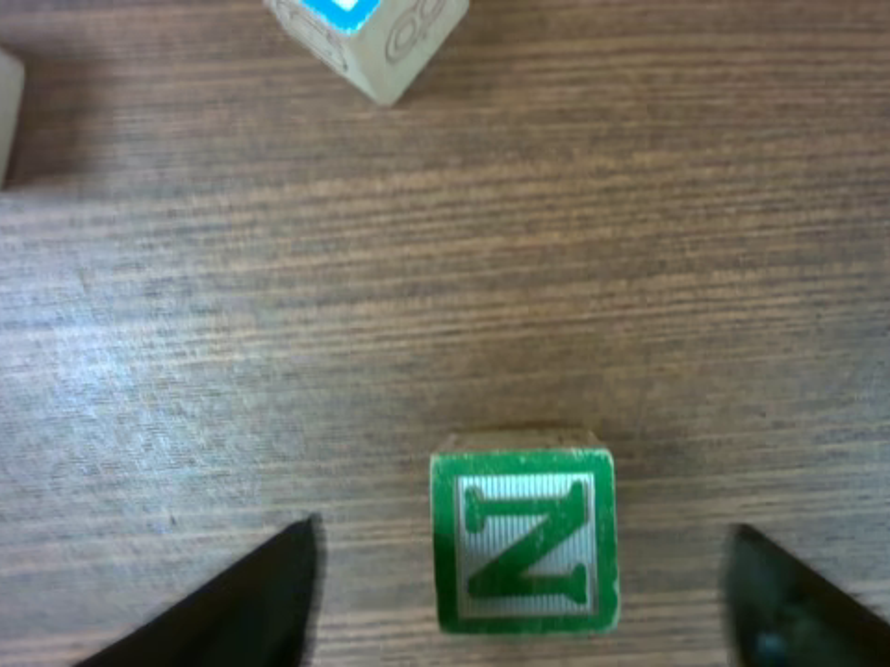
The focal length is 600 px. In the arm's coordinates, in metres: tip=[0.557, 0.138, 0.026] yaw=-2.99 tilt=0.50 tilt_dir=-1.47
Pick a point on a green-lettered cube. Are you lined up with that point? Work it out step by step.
Green-lettered cube: at (525, 566)
Spot straight below the gripper: (521, 552)
Error right in the picture ≈ 0.001 m
Error up in the picture ≈ -0.002 m
Picture right, in the arm's axes = (cos(yaw), sin(yaw)) = (cos(-2.99), sin(-2.99)) = (-0.989, -0.151)
Picture up, in the arm's axes = (-sin(yaw), cos(yaw)) = (0.151, -0.989)
Move = error right * picture right + error up * picture up = 0.001 * (-0.989, -0.151) + (-0.002) * (0.151, -0.989) = (-0.001, 0.002) m
New position = tip + move = (0.557, 0.138) + (-0.001, 0.002) = (0.556, 0.140) m
Length of the move = sqrt((-0.001)^2 + 0.002^2) = 0.002 m
Lined up (within 0.02 m)? 0.002 < 0.02, so yes
